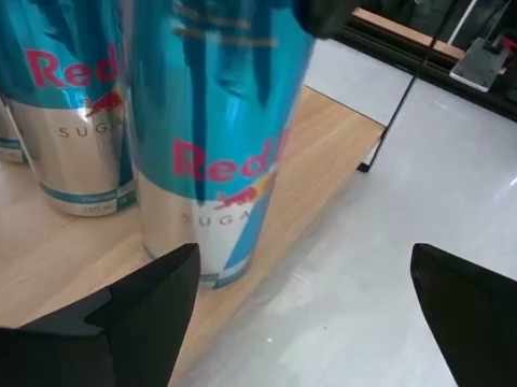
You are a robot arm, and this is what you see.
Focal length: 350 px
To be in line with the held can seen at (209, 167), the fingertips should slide 28 mm to the left.
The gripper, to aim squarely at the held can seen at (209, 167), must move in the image up.
